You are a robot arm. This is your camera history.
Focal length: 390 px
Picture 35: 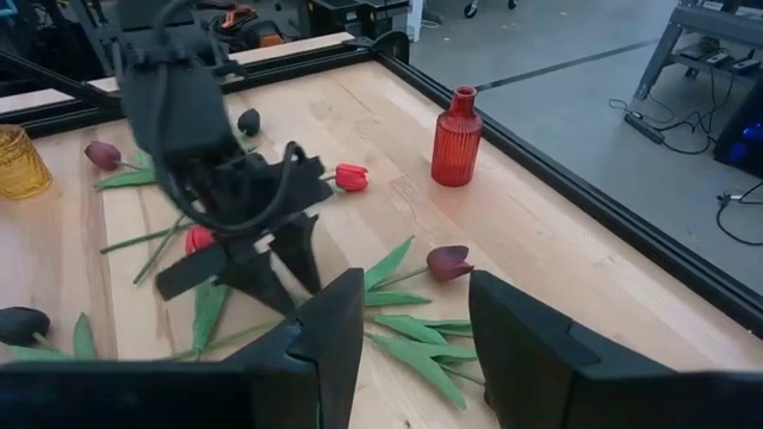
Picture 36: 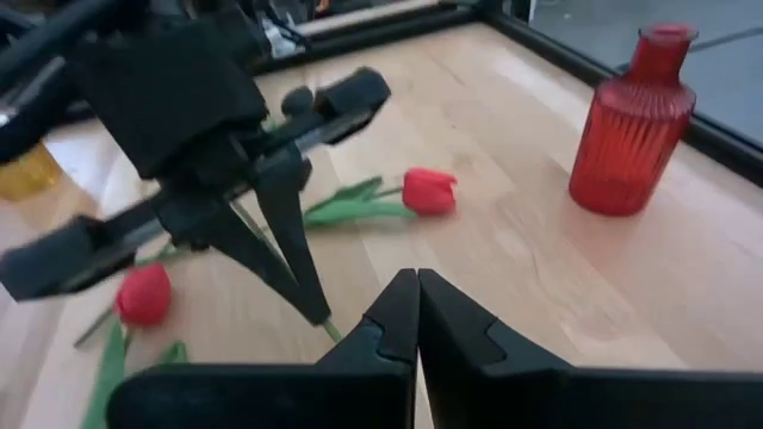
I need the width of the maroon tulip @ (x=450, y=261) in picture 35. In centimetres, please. 4.3
